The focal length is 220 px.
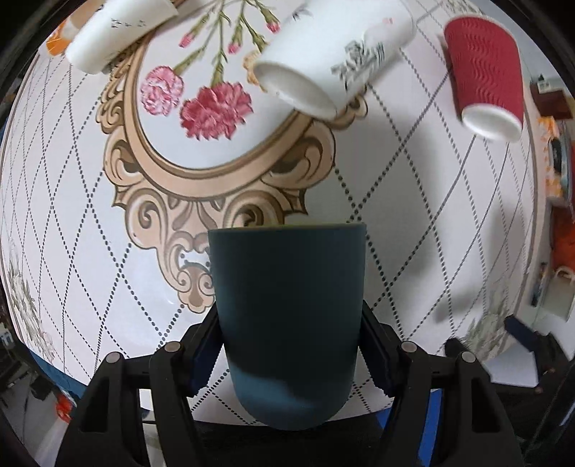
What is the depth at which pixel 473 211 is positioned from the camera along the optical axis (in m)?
0.128

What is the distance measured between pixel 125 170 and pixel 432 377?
190 mm

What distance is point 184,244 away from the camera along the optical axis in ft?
0.384

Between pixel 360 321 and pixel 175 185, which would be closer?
pixel 360 321

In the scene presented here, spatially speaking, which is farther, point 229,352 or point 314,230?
point 229,352

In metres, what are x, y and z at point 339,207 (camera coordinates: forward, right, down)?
(0.122, 0.027, -0.021)

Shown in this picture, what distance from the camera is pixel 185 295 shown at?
0.122 m

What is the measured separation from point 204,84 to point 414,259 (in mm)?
176

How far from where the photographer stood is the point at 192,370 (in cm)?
6.5

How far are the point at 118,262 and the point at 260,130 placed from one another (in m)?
0.127

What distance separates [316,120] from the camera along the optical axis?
112 millimetres

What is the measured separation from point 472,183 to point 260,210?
0.162 metres

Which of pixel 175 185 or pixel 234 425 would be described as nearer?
pixel 175 185

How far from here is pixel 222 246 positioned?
0.250ft

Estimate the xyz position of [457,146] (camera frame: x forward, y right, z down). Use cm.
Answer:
(11.7, 12.5, -7.3)

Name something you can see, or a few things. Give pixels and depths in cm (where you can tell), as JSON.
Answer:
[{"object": "dark teal cup", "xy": [287, 317], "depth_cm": 7.2}, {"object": "red ribbed paper cup", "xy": [485, 75]}, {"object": "smaller white cup", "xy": [119, 31]}, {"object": "table", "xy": [413, 222], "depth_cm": 12.5}, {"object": "large white printed paper cup", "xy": [334, 61]}]

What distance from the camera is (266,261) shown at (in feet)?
0.229

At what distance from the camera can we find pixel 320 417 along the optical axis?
0.086 metres
